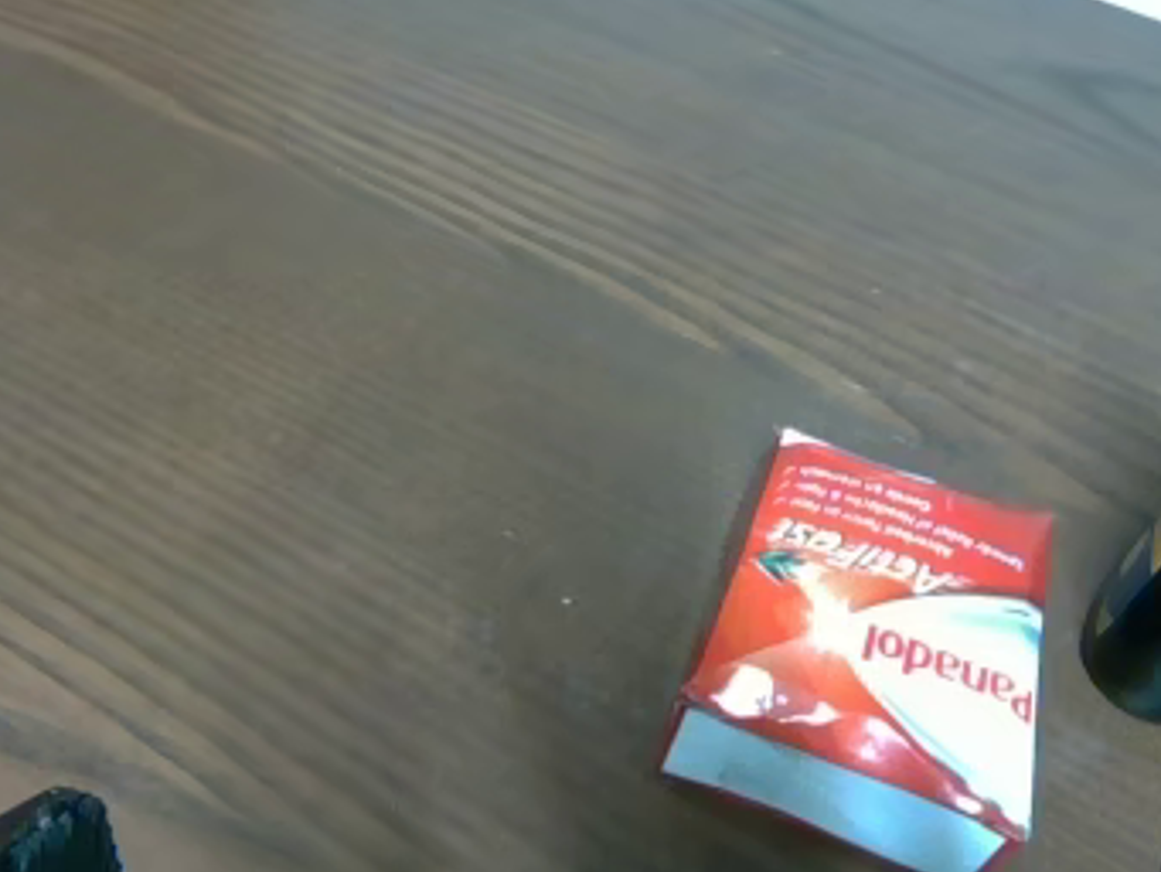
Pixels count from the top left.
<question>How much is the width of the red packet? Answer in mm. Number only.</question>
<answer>67</answer>
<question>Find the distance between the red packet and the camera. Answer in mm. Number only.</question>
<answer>221</answer>
